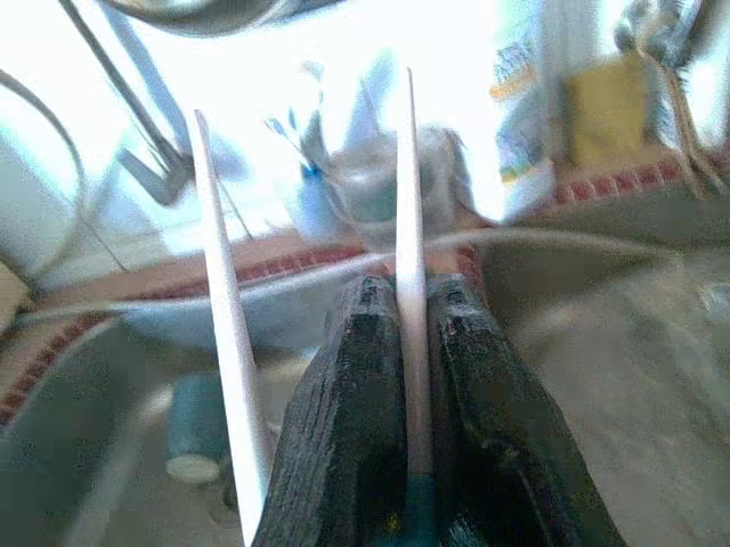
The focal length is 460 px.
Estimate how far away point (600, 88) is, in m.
0.424
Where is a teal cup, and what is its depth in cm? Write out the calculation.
Position in the image: (194, 427)
Edges: (188, 375), (200, 484)
Apparent size = sqrt((200 - 188)^2 + (484 - 375)^2) = 110 px
Actual size ≈ 12.1 cm
Distance from the camera = focal length * actual size / apparent size = 460 * 12.1 / 110 = 50.6 cm
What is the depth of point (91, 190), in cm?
52.3
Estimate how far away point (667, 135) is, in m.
0.437
